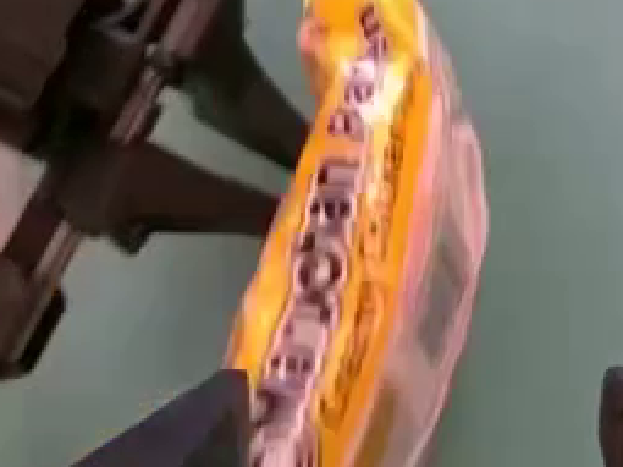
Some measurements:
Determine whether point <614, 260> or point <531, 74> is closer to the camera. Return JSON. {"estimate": "point <614, 260>"}
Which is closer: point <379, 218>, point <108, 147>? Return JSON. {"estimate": "point <379, 218>"}
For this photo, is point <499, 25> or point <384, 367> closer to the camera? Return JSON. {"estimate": "point <384, 367>"}
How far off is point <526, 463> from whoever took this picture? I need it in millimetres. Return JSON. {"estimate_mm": 199}
